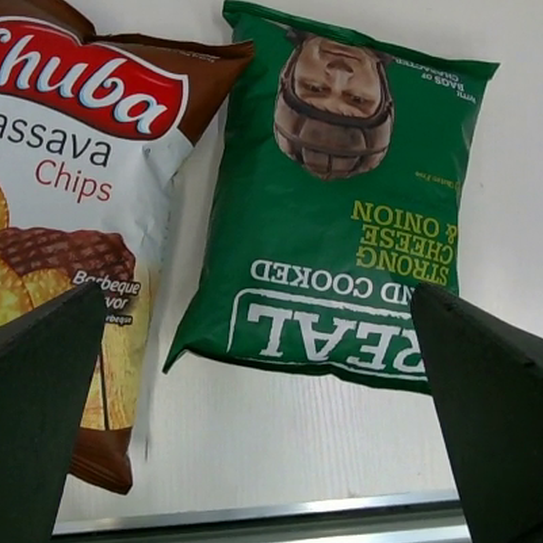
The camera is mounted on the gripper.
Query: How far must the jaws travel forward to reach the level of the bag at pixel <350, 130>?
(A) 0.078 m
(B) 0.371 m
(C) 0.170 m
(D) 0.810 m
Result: (C)
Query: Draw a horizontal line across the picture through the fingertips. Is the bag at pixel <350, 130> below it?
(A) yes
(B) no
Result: (B)
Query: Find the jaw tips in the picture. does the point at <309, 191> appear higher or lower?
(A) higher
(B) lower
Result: (A)
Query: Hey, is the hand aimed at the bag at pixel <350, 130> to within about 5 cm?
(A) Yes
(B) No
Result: (B)
